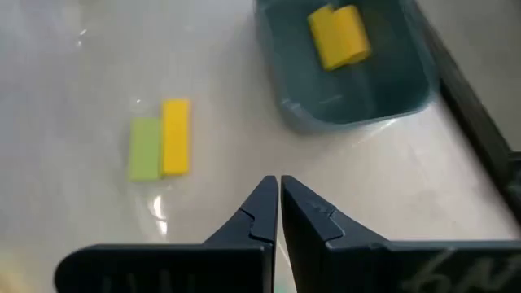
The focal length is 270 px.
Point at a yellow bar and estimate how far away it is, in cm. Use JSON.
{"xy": [175, 136], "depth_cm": 26.8}
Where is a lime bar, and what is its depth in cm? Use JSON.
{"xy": [145, 146], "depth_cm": 26.2}
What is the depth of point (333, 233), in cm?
6.2
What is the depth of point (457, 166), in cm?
33.6
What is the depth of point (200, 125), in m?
0.287
